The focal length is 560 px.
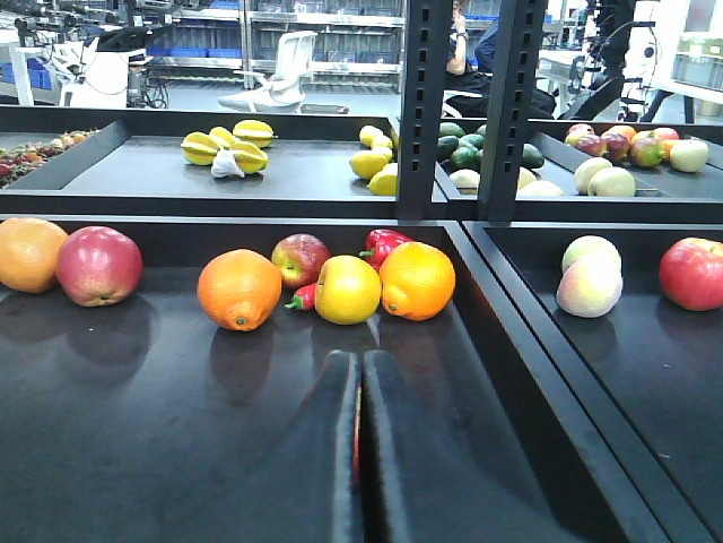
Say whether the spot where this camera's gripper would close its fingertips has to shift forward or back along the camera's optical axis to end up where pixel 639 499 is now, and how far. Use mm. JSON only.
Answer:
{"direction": "forward", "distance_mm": 242}

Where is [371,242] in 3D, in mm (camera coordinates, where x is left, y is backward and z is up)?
(-17, -787, 17)

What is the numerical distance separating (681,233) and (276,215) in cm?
61.4

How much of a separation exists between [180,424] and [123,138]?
3.862 feet

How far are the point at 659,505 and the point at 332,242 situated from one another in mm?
542

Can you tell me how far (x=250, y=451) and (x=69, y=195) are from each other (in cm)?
58.7

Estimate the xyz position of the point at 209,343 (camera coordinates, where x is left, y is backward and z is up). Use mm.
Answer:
(169, -635, -100)

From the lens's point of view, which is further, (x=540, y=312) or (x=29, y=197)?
(x=29, y=197)

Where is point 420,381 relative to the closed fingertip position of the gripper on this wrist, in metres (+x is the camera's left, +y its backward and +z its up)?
(-0.064, -0.461, -0.102)

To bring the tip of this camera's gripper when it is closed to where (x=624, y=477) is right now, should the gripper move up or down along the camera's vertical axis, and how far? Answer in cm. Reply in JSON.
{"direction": "down", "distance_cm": 12.0}

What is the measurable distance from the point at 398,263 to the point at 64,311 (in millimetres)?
410

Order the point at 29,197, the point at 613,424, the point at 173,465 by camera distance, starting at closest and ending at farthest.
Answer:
1. the point at 613,424
2. the point at 173,465
3. the point at 29,197

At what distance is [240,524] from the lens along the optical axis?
0.197 ft

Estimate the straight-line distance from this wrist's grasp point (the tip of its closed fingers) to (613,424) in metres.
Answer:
0.376

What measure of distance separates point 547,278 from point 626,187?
0.373 metres

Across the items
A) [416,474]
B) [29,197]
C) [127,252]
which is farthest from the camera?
[29,197]

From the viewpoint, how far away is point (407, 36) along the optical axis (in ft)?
2.405

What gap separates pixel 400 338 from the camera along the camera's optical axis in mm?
660

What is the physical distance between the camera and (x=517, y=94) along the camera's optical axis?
0.767m

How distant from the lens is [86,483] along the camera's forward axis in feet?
1.450

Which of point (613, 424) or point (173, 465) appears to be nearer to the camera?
point (613, 424)

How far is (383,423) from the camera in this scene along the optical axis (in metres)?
0.087

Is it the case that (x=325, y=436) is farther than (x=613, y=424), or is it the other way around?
(x=613, y=424)

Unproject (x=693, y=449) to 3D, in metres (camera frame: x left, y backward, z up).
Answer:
(-0.297, -0.502, -0.173)

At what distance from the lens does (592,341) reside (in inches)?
26.19

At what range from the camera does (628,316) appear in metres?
0.724

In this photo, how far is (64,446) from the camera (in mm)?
478
